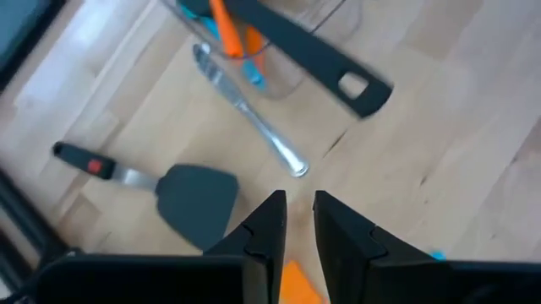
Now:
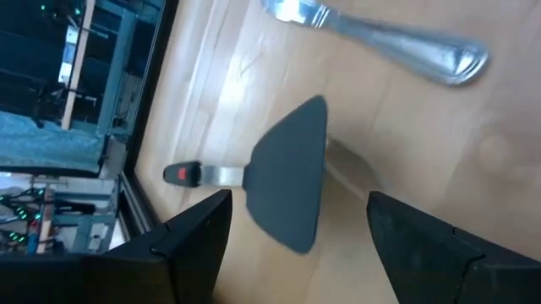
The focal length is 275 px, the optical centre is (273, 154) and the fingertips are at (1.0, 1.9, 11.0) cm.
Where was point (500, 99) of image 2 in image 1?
[307, 187]
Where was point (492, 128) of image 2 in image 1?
[303, 199]
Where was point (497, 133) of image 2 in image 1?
[303, 201]
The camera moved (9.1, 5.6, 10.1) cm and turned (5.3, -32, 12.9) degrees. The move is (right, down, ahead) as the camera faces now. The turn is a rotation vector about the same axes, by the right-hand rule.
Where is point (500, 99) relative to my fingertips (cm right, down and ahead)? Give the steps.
Match in image 1: (307, 187)
Lens distortion: small
Without the rotation = (307, 187) rotated by (-5.3, 32, -12.9) degrees = (510, 195)
Shift in y = 195 - 99 = 96 px
Pixels from centre = 195 - 154 = 41 px
Depth = (focal length * move down - pixels from centre * move ahead) / shift = (275 * 5.6 - 41 * 10.1) / 96 = (1540 - 414.1) / 96 = 1125.9 / 96 = 11.7 cm
Right of the camera ≈ 9.8 cm
Down from the camera ≈ -2.4 cm
Offset = (right, down, depth) - fingertips = (9.8, -2.4, 11.7) - (1.0, 1.9, 11.0) = (8.8, -4.3, 0.7) cm
Between the fingers? no
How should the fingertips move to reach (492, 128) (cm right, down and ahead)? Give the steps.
Match in image 1: (303, 199)
Lens distortion: small
Without the rotation = (303, 199) rotated by (-5.3, 32, -12.9) degrees = (509, 211)
Shift in y = 211 - 128 = 83 px
Pixels from centre = 211 - 154 = 57 px
Depth = (focal length * move down - pixels from centre * move ahead) / shift = (275 * 5.6 - 57 * 10.1) / 83 = (1540 - 575.7) / 83 = 964.3 / 83 = 11.6 cm
Right of the camera ≈ 9.4 cm
Down from the camera ≈ -1.1 cm
Offset = (right, down, depth) - fingertips = (9.4, -1.1, 11.6) - (1.0, 1.9, 11.0) = (8.4, -3.0, 0.6) cm
Between the fingers? no
